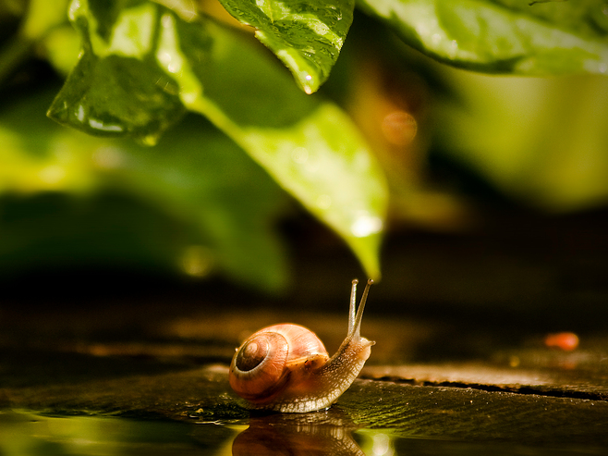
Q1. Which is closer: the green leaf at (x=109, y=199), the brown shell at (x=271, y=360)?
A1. the brown shell

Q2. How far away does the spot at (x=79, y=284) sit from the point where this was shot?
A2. 35.2 cm

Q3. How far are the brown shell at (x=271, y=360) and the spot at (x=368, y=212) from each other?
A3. 3.4 cm

